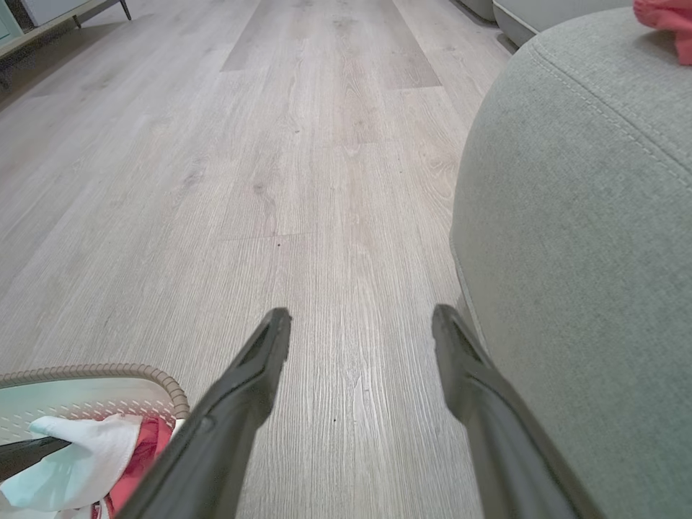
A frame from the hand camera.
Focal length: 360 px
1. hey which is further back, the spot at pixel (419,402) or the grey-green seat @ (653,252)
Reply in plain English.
The spot at pixel (419,402) sits farther back.
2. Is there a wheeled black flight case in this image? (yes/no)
no
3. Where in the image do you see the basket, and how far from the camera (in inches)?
(76,374), 13.0 inches
